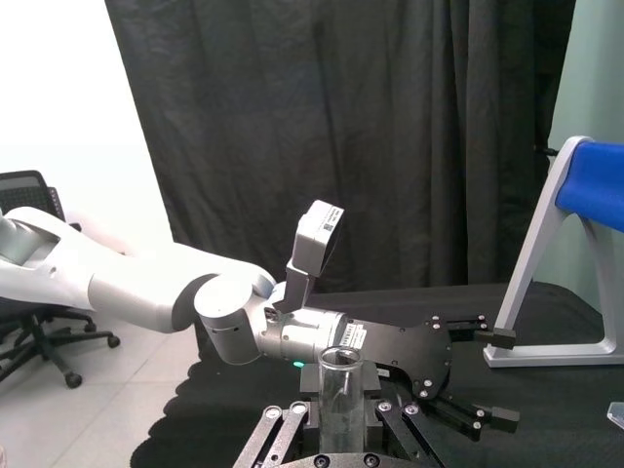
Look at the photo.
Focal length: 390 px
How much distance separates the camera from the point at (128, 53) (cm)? 127.9
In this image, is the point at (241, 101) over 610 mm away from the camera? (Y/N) Y
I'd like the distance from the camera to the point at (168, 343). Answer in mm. 1989
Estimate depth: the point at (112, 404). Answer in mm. 1573
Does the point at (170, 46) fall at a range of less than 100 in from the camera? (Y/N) Y
